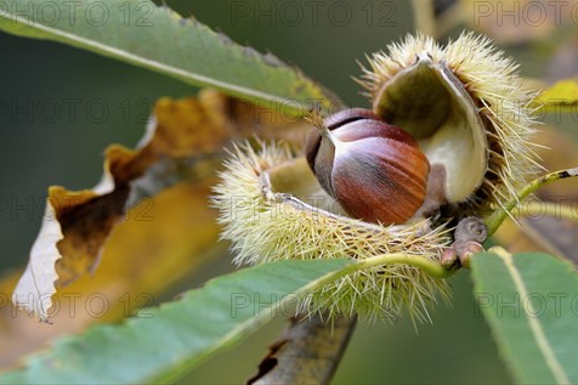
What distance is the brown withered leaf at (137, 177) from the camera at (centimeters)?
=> approximately 30.1 centimetres
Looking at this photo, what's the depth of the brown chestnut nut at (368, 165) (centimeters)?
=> approximately 25.4 centimetres
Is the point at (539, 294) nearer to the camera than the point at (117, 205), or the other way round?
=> the point at (539, 294)
